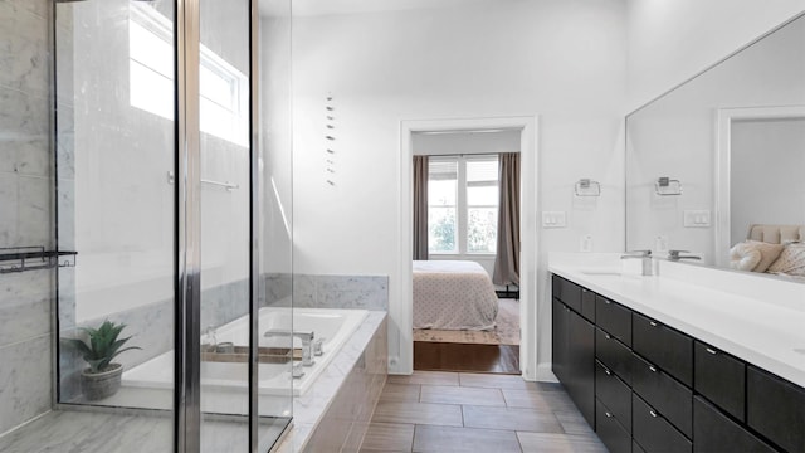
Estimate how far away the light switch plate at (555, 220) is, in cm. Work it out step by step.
Edges: (541, 219), (566, 219)
Actual size ≈ 18.9 cm
Apparent size = 566 − 541 = 25 px
Focal length ≈ 390 px
Distance = focal length × actual size / apparent size = 390 × 18.9 / 25 = 294.8 cm
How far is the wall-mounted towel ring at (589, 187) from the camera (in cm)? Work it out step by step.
Edges: (574, 187), (600, 187)
Actual size ≈ 19.9 cm
Apparent size = 600 − 574 = 26 px
Distance = focal length × actual size / apparent size = 390 × 19.9 / 26 = 298.5 cm
